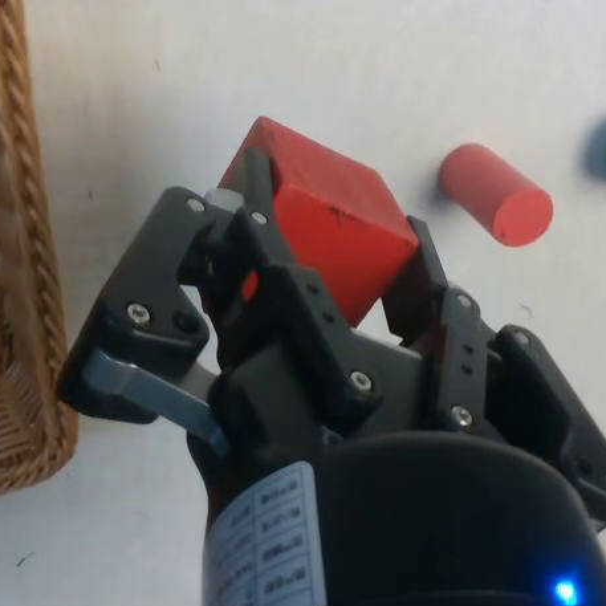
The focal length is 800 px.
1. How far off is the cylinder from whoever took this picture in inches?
The distance between the lens and the cylinder is 14.3 in.
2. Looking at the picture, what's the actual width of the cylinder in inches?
The cylinder is roughly 1.1 in across.
